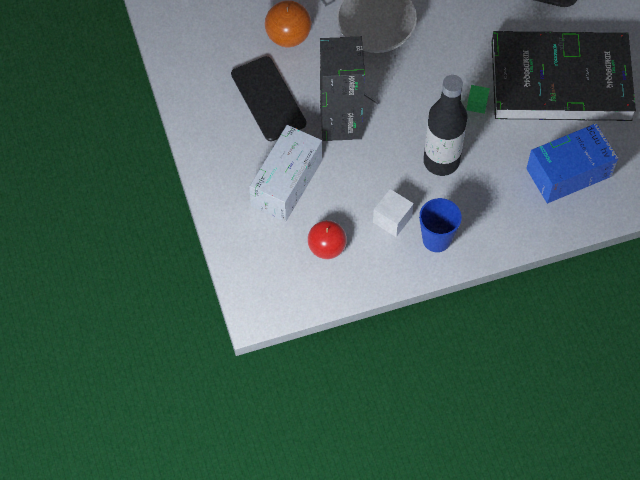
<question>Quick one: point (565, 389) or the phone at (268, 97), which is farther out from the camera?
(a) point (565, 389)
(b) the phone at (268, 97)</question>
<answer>(a)</answer>
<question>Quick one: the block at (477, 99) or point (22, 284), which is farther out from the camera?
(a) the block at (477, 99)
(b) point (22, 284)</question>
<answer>(b)</answer>
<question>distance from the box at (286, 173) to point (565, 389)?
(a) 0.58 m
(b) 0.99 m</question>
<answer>(b)</answer>
